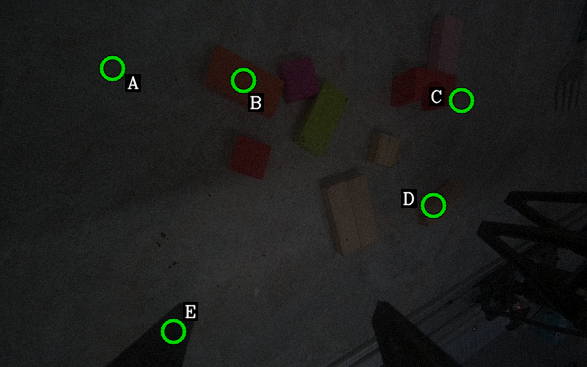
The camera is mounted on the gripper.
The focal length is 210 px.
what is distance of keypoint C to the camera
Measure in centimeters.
27.2
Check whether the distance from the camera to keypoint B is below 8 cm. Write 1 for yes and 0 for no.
0
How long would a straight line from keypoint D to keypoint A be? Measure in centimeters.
35.3
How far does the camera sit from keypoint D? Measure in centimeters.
26.1
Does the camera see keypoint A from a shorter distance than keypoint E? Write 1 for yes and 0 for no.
0
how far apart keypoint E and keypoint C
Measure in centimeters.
37.9
